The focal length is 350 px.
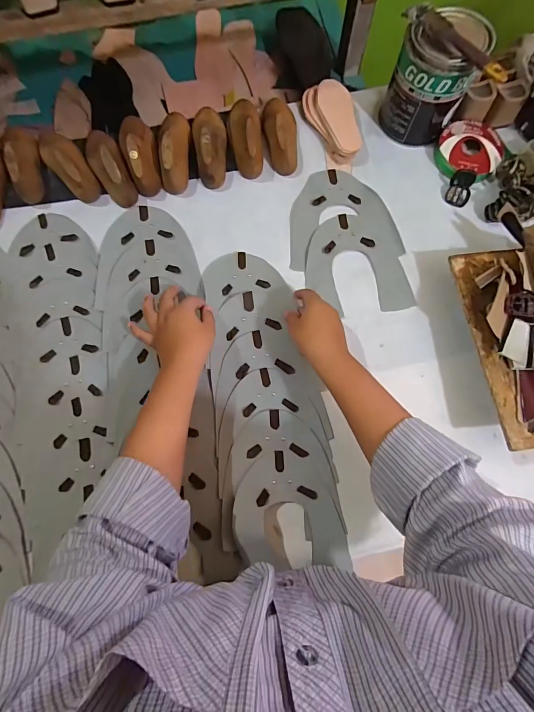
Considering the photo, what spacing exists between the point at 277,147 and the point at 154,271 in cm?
26.1

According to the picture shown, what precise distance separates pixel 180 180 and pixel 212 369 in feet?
0.971

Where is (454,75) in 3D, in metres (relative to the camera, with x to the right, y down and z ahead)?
(0.244, -0.366, 0.455)

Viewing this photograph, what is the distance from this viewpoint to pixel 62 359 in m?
0.486

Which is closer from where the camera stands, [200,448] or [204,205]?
[200,448]

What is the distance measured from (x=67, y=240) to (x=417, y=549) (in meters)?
0.594

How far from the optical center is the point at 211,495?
1.455ft

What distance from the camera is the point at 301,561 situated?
42.6 centimetres

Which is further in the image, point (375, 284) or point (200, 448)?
point (375, 284)

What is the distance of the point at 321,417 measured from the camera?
47.1 centimetres

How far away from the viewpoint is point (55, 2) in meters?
0.480

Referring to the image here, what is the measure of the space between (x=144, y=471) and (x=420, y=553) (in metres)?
0.263

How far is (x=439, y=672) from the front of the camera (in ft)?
0.567

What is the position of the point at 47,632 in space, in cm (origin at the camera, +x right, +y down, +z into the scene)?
(-13.1, 16.5, 20.8)

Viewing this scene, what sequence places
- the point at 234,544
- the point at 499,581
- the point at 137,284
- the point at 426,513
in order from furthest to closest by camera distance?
the point at 137,284
the point at 234,544
the point at 426,513
the point at 499,581

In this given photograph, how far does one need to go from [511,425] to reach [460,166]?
1.282 feet

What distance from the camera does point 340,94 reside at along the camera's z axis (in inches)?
21.59

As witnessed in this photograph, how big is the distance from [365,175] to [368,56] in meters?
0.814

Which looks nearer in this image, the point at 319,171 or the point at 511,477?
the point at 511,477

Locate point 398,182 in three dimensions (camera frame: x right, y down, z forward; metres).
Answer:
(0.212, -0.278, 0.561)

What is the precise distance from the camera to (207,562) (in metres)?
0.426

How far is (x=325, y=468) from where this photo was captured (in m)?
0.458

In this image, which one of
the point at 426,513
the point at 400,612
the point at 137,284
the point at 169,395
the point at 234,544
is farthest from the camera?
the point at 137,284
